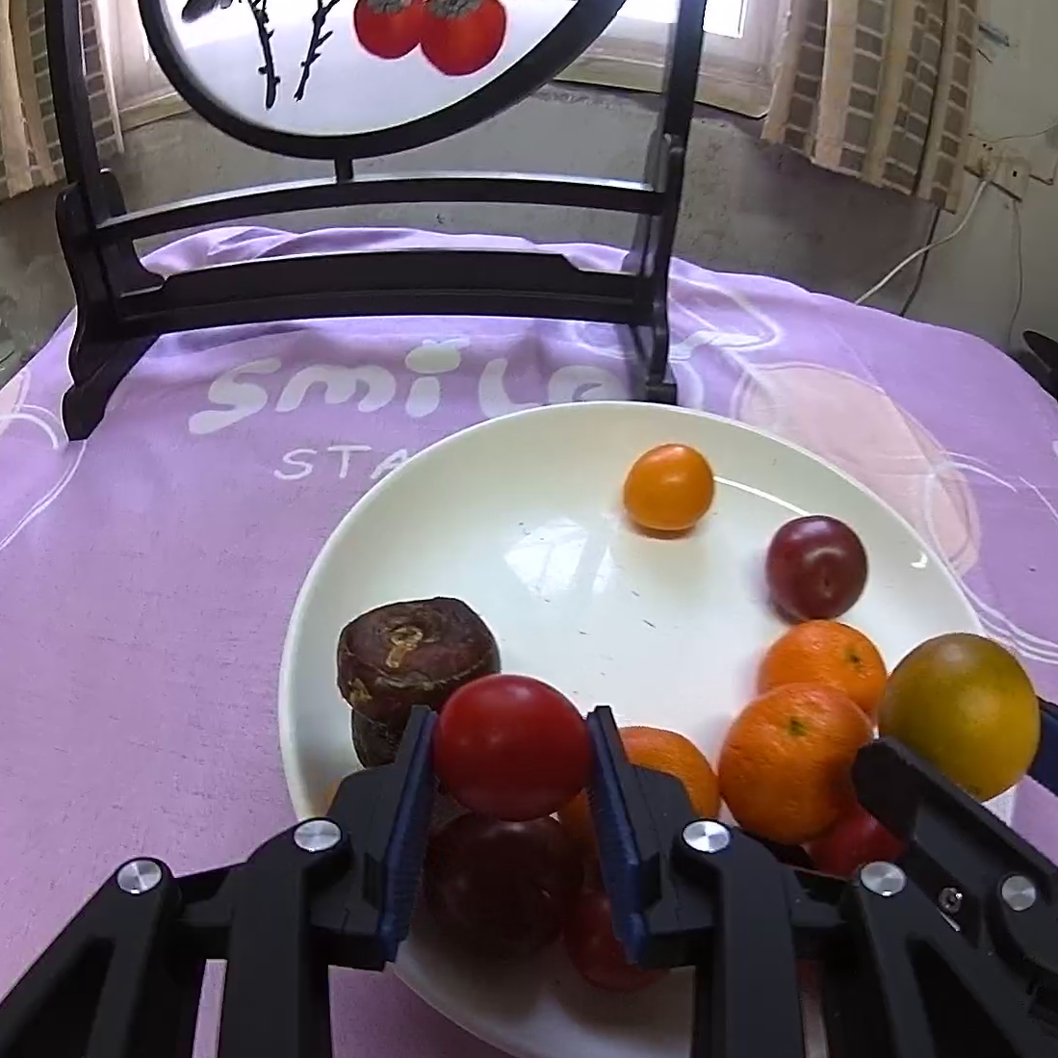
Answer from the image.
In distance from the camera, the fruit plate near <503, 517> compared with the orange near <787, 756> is farther.
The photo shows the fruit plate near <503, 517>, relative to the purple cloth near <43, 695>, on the right.
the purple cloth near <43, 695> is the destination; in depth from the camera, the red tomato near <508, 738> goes farther
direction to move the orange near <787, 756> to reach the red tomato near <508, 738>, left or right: left
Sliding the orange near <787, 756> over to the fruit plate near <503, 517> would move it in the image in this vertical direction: up.
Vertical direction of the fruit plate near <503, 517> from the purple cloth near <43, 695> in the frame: up
